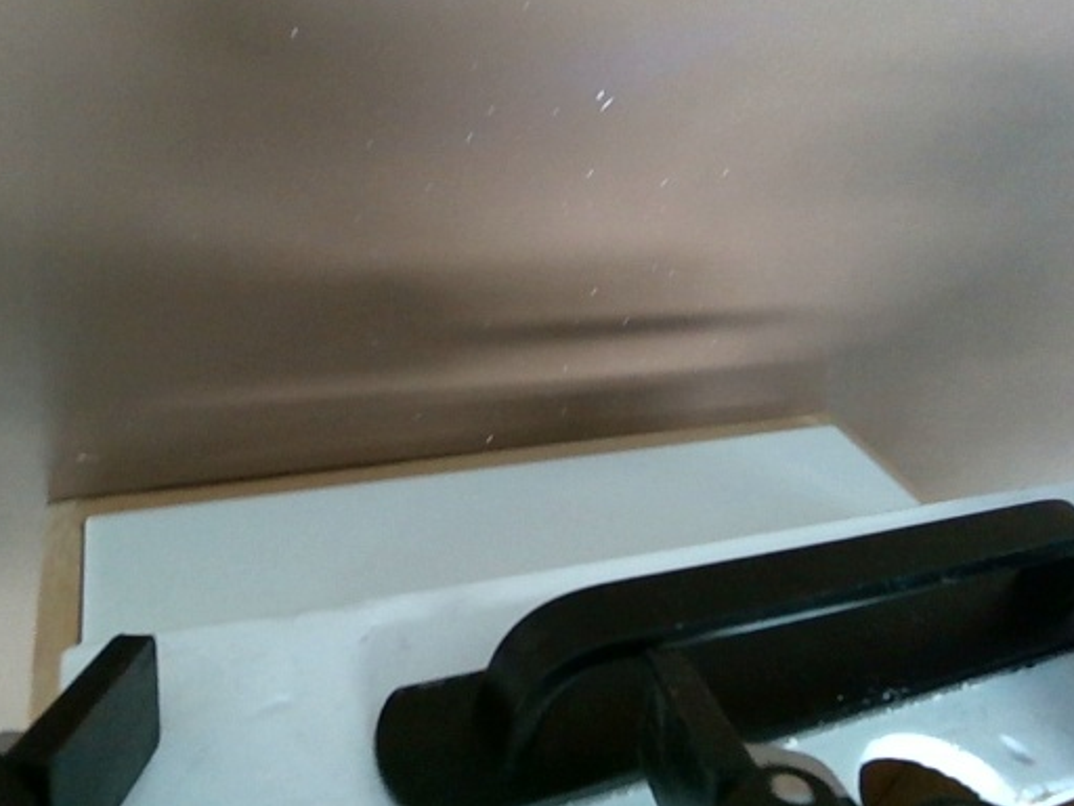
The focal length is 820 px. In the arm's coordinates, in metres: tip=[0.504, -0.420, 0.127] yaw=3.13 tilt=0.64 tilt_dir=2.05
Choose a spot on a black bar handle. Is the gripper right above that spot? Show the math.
Black bar handle: at (779, 601)
Spot straight below the gripper: (280, 309)
Error right in the image ≈ 0.075 m
Error up in the image ≈ 0.006 m (measured in the arm's xy plane; from this camera angle, the point appears below the landing spot)
Image right, in the arm's axes = (cos(yaw), sin(yaw)) = (cos(3.13), sin(3.13)) = (-1.000, 0.012)
Image up, in the arm's axes = (-sin(yaw), cos(yaw)) = (-0.012, -1.000)
Move = error right × image right + error up × image up = 0.075 × (-1.000, 0.012) + 0.006 × (-0.012, -1.000) = (-0.075, -0.005) m
Goal = tip + move = (0.504, -0.420) + (-0.075, -0.005) = (0.429, -0.425) m
Length of the move = √((-0.075)² + (-0.005)²) = 0.075 m
Lined up (within 0.02 m)? 0.075 ≥ 0.02, so no
